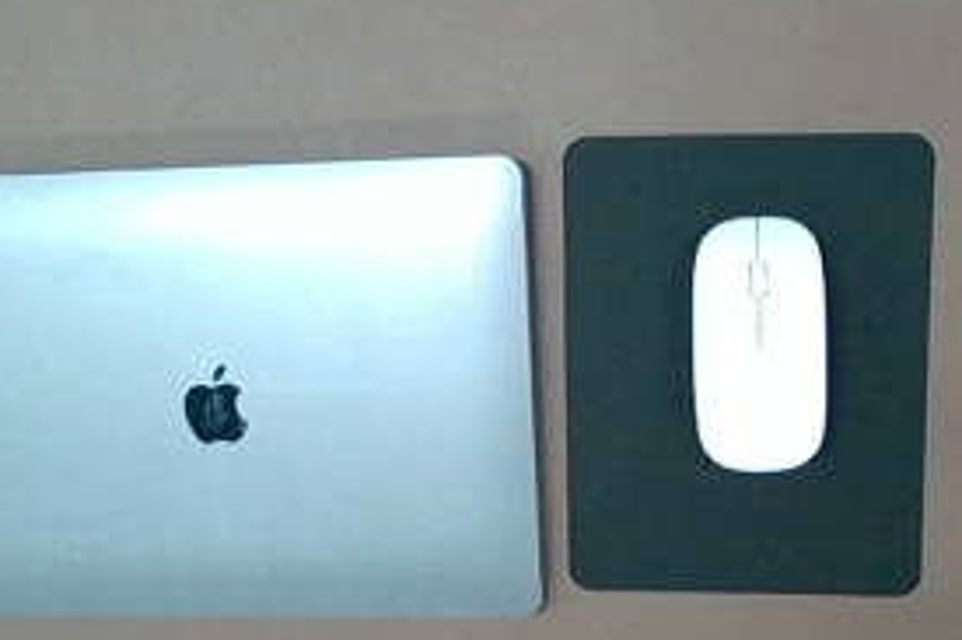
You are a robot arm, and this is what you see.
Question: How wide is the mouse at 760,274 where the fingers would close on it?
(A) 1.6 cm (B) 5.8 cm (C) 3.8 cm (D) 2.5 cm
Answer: (B)

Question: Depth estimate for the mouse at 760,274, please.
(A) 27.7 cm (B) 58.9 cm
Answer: (B)

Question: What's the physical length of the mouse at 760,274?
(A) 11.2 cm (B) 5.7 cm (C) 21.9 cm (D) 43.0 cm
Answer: (A)

